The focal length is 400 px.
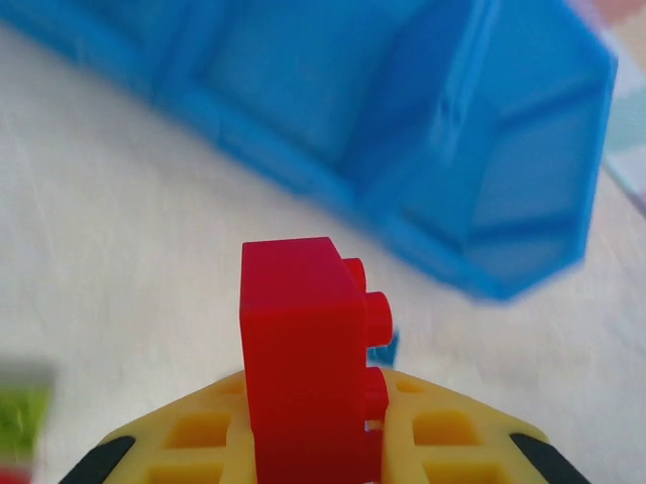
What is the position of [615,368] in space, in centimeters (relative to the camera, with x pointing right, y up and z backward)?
(37.1, -15.6, -48.8)

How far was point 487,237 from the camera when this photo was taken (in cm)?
36.8

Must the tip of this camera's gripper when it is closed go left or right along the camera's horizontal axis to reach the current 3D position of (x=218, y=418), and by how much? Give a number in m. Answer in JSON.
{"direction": "left", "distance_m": 0.018}

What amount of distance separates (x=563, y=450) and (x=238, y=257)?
413 millimetres

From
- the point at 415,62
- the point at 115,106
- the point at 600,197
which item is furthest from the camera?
the point at 600,197

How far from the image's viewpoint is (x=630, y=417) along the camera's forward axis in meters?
0.49

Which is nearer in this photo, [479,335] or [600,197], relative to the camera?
[479,335]

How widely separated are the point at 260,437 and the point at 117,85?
10.73 inches

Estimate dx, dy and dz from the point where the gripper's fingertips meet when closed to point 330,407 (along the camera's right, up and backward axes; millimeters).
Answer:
(1, 9, 31)

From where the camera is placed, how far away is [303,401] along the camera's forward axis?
0.198ft

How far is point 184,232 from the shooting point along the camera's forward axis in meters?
0.27

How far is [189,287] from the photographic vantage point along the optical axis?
10.55 inches

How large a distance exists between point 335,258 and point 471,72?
23.5 centimetres

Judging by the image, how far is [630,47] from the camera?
1.405 ft

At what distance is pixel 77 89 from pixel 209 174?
3.81 inches

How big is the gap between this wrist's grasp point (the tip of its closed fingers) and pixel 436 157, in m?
0.18

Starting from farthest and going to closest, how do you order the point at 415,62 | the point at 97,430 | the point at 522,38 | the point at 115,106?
the point at 522,38
the point at 415,62
the point at 115,106
the point at 97,430

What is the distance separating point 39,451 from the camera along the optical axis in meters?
0.22

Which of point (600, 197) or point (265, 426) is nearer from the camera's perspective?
point (265, 426)

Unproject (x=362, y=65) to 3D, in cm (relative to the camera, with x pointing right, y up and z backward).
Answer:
(4.1, 16.0, -35.5)

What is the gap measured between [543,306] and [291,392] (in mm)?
458

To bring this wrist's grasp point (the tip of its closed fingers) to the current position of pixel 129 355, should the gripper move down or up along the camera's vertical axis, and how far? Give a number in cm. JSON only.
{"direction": "down", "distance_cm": 3.5}

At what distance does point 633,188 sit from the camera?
1.890ft

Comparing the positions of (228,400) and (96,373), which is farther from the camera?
(96,373)

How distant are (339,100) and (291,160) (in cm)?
11.7

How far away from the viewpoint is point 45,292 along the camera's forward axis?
0.757 feet

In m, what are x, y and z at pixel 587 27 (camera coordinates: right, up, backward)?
(0.227, 0.181, -0.329)
